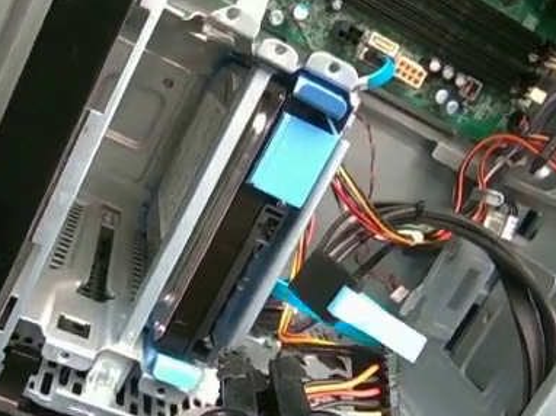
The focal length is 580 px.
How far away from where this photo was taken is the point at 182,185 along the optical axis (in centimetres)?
26.1

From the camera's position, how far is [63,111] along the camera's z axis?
15.4 cm

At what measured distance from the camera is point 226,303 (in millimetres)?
207

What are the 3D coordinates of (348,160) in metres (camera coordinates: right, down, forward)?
(0.043, -0.030, 0.366)

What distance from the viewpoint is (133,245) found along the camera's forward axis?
30.0 centimetres

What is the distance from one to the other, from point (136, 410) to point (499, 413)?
0.187 metres

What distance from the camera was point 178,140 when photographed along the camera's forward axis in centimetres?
33.1

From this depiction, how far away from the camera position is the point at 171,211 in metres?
0.257

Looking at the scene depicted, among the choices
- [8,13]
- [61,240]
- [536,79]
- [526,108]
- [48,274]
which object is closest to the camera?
[48,274]

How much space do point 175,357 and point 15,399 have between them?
54 millimetres

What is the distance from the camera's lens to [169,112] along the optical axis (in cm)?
33.3

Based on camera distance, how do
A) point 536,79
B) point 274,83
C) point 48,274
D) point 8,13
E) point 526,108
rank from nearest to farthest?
point 274,83 < point 48,274 < point 8,13 < point 536,79 < point 526,108

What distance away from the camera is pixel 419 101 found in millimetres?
352

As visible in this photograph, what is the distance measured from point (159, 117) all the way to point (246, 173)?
0.158m

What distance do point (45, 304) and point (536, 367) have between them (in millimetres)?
213

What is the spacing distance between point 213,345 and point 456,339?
0.252 meters

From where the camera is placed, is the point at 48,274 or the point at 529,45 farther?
the point at 529,45

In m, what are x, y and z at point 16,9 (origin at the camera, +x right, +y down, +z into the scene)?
(-0.145, -0.110, 0.300)

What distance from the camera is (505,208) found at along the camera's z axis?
34.4 cm

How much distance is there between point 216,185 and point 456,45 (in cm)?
20.6

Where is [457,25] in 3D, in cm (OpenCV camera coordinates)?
(10.4, -10.6, 33.8)

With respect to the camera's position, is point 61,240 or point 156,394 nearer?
point 156,394

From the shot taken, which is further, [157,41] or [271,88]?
[157,41]
